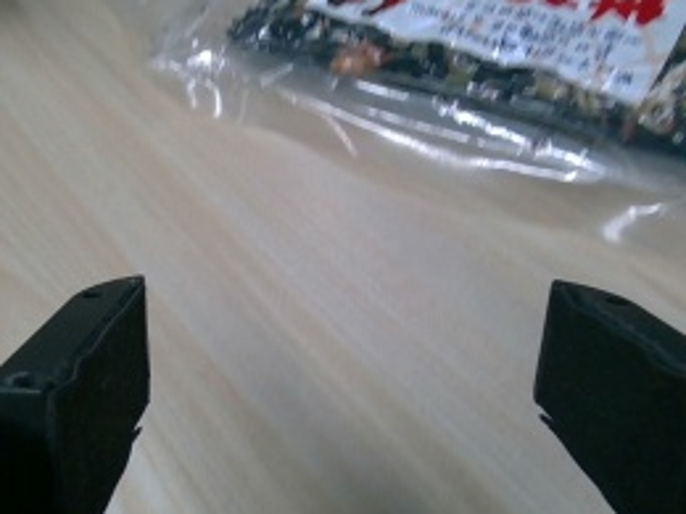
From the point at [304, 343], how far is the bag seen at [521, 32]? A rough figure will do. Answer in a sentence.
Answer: Measured in 3D, the distance from the point at [304, 343] to the bag seen at [521, 32] is 12 centimeters.
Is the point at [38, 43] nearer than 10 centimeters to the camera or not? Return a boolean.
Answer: false
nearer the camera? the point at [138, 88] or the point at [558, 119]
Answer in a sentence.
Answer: Of the point at [138, 88] and the point at [558, 119], nearest the camera position is the point at [558, 119].
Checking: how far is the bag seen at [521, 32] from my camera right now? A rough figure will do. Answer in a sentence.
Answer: The bag seen at [521, 32] appears at a camera distance of 19 centimeters.
